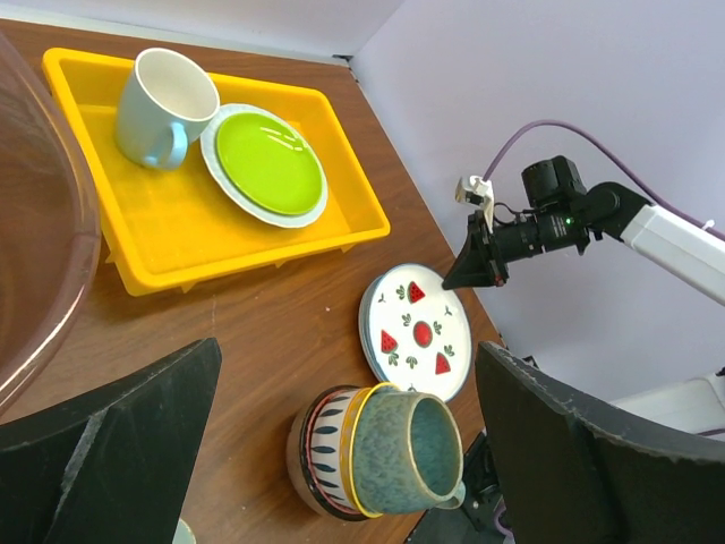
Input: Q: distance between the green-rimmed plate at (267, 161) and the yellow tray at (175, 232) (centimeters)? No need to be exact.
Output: 16
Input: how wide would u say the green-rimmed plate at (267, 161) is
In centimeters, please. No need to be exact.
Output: 15
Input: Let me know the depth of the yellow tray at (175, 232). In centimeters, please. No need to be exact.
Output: 47
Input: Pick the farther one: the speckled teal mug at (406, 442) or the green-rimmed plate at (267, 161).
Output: green-rimmed plate
